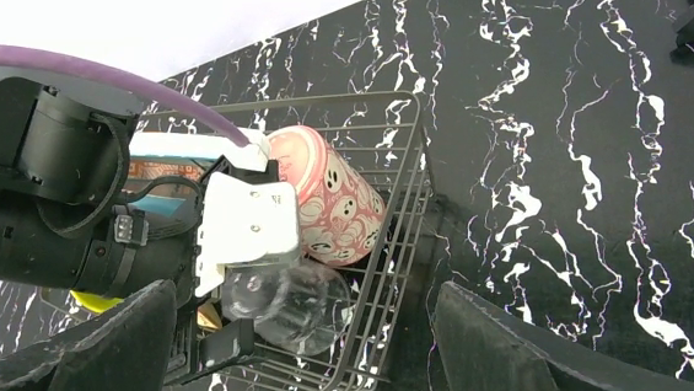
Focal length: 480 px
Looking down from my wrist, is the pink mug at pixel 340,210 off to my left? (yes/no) no
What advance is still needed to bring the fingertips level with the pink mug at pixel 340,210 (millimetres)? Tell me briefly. 186 mm along the approach axis.
